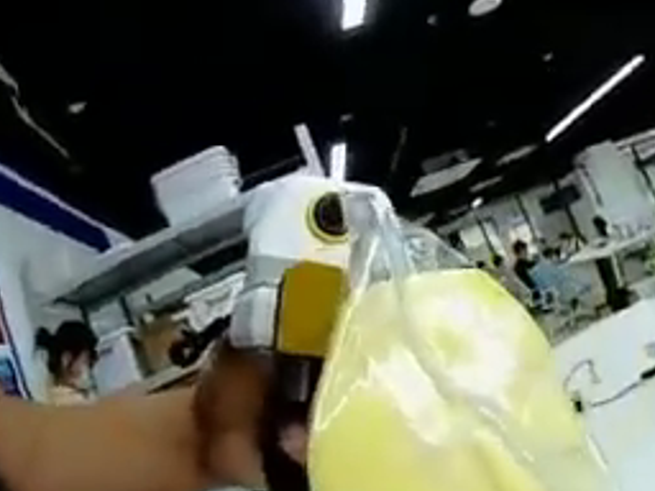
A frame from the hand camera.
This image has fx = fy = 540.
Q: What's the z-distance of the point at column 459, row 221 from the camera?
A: around 5.939 m
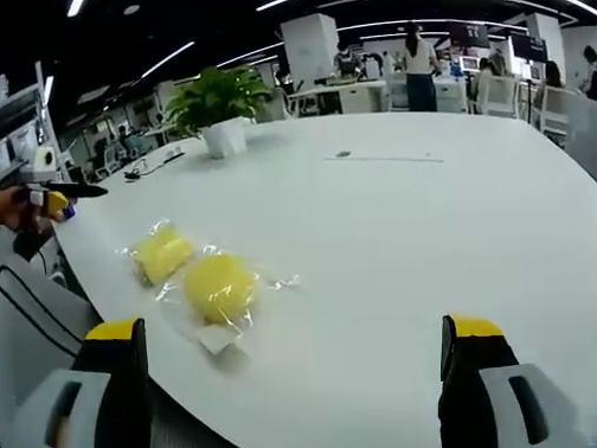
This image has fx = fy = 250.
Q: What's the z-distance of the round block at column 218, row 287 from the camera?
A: around 0.243 m
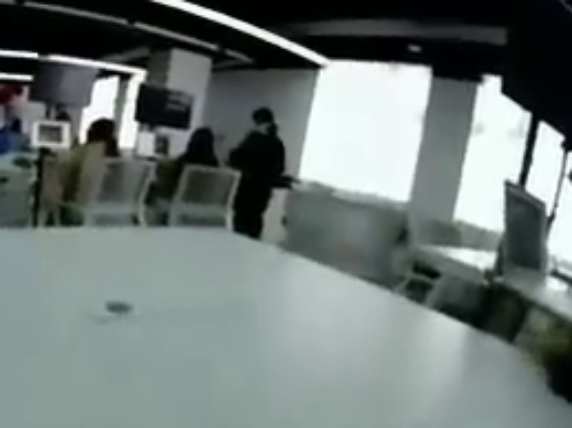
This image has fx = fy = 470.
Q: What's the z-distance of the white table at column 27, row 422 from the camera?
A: around 0.312 m
